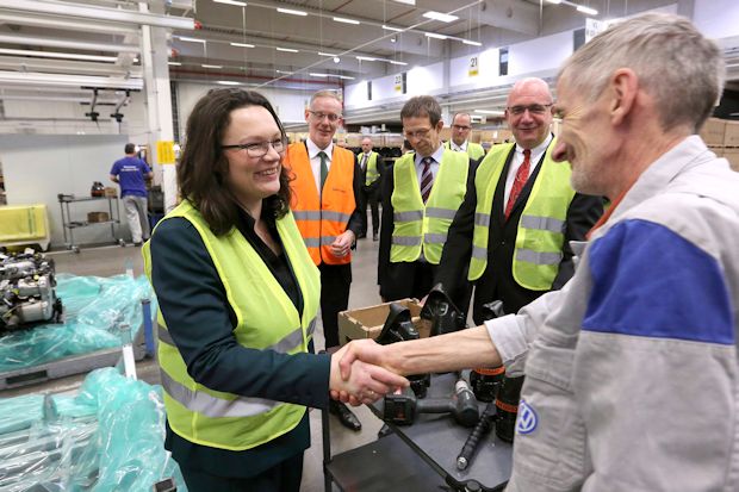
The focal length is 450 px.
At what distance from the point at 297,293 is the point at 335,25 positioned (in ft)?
40.0

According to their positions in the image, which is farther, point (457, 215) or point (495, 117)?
point (495, 117)

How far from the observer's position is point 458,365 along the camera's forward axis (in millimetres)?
1167

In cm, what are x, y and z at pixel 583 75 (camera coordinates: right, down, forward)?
(35, -28, 73)

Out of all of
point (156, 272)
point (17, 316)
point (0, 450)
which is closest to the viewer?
point (156, 272)

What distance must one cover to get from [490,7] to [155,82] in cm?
766

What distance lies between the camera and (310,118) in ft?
9.36

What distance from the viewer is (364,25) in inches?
468

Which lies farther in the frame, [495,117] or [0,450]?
[495,117]

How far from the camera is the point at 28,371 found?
3.11 m

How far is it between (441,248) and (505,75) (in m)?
10.2

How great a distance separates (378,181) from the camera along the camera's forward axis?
4984 mm

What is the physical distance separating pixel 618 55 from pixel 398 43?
1392cm

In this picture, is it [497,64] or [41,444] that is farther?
[497,64]

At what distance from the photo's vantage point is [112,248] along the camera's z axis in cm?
765

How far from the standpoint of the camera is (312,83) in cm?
1828

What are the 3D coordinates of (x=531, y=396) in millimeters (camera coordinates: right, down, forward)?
(250, 233, 700)

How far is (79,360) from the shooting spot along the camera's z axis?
3248 millimetres

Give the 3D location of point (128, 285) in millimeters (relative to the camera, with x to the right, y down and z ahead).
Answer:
(-2319, 378, 4344)

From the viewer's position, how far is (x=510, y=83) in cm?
1052

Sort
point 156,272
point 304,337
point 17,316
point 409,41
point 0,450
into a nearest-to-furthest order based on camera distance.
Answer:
point 156,272, point 304,337, point 0,450, point 17,316, point 409,41

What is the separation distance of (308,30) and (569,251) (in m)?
11.6

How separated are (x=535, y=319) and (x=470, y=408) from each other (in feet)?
1.53
